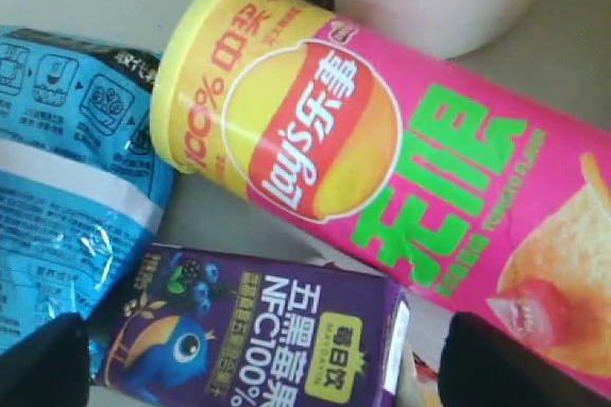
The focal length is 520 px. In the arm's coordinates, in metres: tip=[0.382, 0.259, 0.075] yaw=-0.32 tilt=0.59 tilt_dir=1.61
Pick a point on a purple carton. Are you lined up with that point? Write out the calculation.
Purple carton: at (251, 365)
Spot straight below the gripper: (286, 342)
Gap right in the image ~ -0.010 m
Gap up in the image ~ -0.007 m
Image right, in the arm's axes = (cos(yaw), sin(yaw)) = (cos(-0.32), sin(-0.32)) = (0.949, -0.315)
Image up, in the arm's axes = (-sin(yaw), cos(yaw)) = (0.315, 0.949)
Move = gap right * image right + gap up * image up = -0.010 * (0.949, -0.315) + (-0.007) * (0.315, 0.949) = (-0.012, -0.003) m
Target = tip + move = (0.382, 0.259) + (-0.012, -0.003) = (0.370, 0.256) m
Length of the move = sqrt((-0.012)**2 + (-0.003)**2) = 0.012 m
Lined up (within 0.02 m)? 0.012 < 0.02, so yes
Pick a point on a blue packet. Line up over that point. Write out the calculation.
Blue packet: at (49, 180)
Spot straight below the gripper: (286, 342)
Gap right in the image ~ -0.079 m
Gap up in the image ~ 0.049 m
Image right, in the arm's axes = (cos(yaw), sin(yaw)) = (cos(-0.32), sin(-0.32)) = (0.949, -0.315)
Image up, in the arm's axes = (-sin(yaw), cos(yaw)) = (0.315, 0.949)
Move = gap right * image right + gap up * image up = -0.079 * (0.949, -0.315) + 0.049 * (0.315, 0.949) = (-0.060, 0.071) m
Target = tip + move = (0.382, 0.259) + (-0.060, 0.071) = (0.322, 0.330) m
Length of the move = sqrt((-0.060)**2 + 0.071**2) = 0.093 m
Already lined up (within 0.02 m)? 0.093 >= 0.02, so no
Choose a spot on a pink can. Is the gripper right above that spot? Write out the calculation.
Pink can: at (409, 180)
Spot straight below the gripper: (286, 342)
Gap right in the image ~ 0.034 m
Gap up in the image ~ 0.042 m
Image right, in the arm's axes = (cos(yaw), sin(yaw)) = (cos(-0.32), sin(-0.32)) = (0.949, -0.315)
Image up, in the arm's axes = (-sin(yaw), cos(yaw)) = (0.315, 0.949)
Move = gap right * image right + gap up * image up = 0.034 * (0.949, -0.315) + 0.042 * (0.315, 0.949) = (0.045, 0.029) m
Target = tip + move = (0.382, 0.259) + (0.045, 0.029) = (0.427, 0.288) m
Length of the move = sqrt(0.045**2 + 0.029**2) = 0.054 m
Lined up (within 0.02 m)? 0.054 >= 0.02, so no
